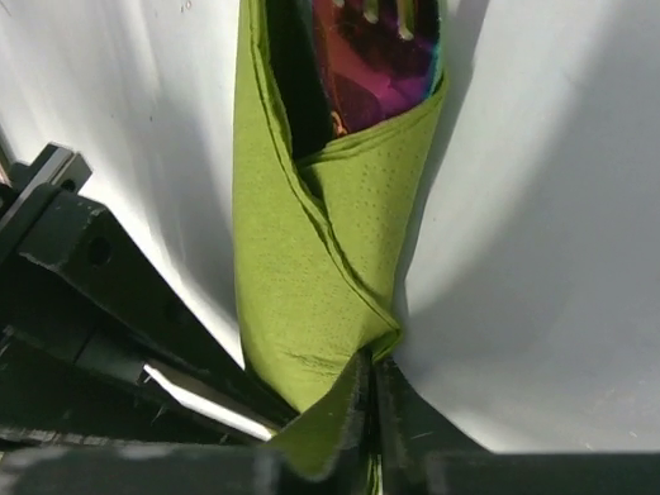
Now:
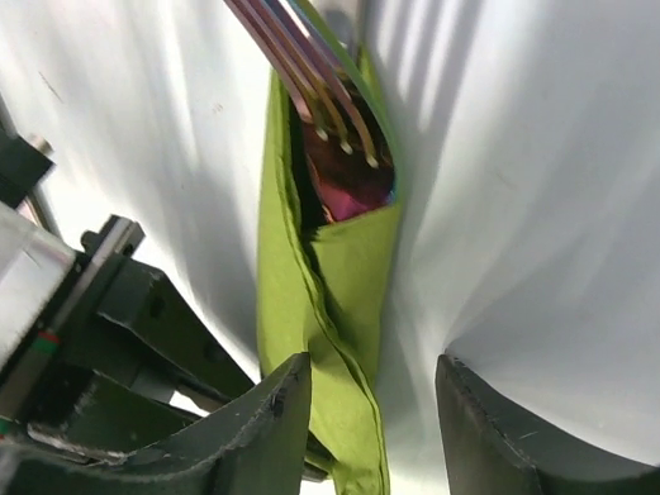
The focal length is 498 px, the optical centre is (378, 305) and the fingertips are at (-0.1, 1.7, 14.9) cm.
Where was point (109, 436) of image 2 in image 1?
[28, 412]
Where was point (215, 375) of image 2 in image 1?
[180, 340]
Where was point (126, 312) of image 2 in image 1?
[55, 252]
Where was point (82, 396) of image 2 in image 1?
out of view
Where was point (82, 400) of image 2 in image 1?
out of view
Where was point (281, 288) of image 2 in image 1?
[267, 228]
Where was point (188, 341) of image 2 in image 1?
[143, 296]
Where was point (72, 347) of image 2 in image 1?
out of view
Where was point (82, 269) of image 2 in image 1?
[7, 205]
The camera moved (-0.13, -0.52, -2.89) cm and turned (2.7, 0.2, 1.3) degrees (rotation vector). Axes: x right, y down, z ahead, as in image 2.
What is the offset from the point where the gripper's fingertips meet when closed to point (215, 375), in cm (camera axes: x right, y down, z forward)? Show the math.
In image 1: (180, 340)
Lens distortion: small
With the camera's turn undone = (180, 340) rotated by (-2.7, -0.2, -1.3) degrees = (178, 368)
Parallax in x = 178 - 215 = -37 px
Pixels from centre = 178 - 378 = -200 px
Depth = (focal length * move right - pixels from centre * move ahead) / parallax = (498 * (-0.13) - (-200) * (-2.89)) / (-37) = (-64.74 - 578) / (-37) = -642.74 / (-37) = 17.4 cm
Right of the camera = (x - centre x) * depth / focal length = (215 - 378) * 17.4 / 498 = -5.7 cm
Down from the camera = (y - centre y) * depth / focal length = (375 - 305) * 17.4 / 498 = 2.4 cm
Offset = (right, down, depth) - fingertips = (-5.7, 2.4, 17.4) - (-0.1, 1.7, 14.9) = (-5.6, 0.7, 2.5) cm
Between the fingers? no
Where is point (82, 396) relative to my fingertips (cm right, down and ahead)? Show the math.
In image 1: out of view, so can't triangulate
Depth ≈ 13.6 cm
Right of the camera = (x - centre x) * depth / focal length = (82 - 378) * 13.6 / 498 = -8.1 cm
Down from the camera = (y - centre y) * depth / focal length = (396 - 305) * 13.6 / 498 = 2.5 cm
Offset = (right, down, depth) - fingertips = (-8.1, 2.5, 13.6) - (-0.1, 1.7, 14.9) = (-8.0, 0.8, -1.3) cm
Between the fingers? no
